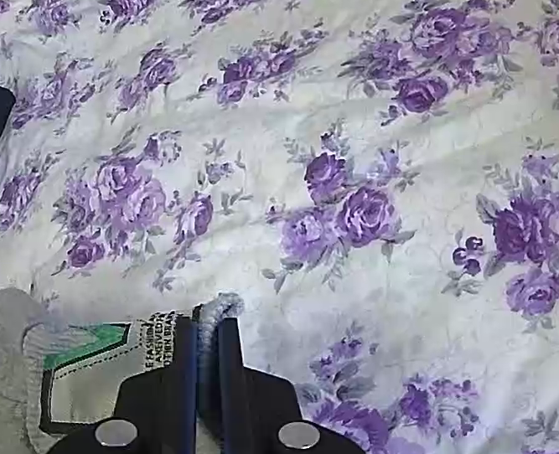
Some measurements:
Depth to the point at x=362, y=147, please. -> Maybe 18.7 cm.
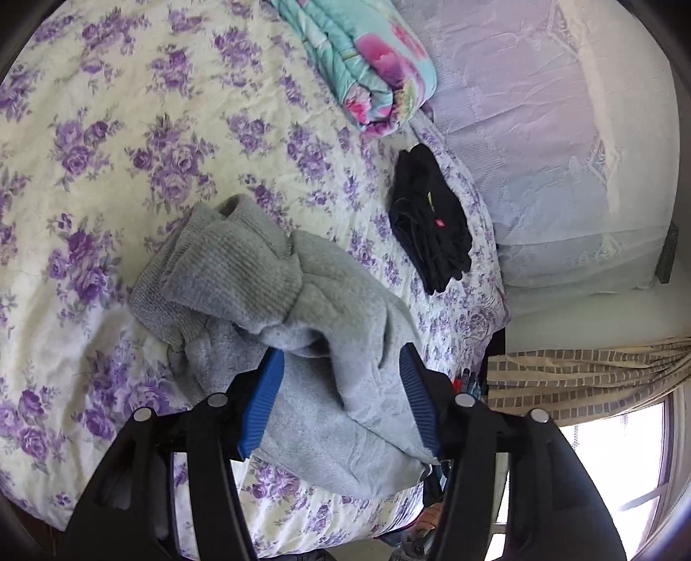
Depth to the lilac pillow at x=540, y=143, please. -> Maybe 55.3 cm.
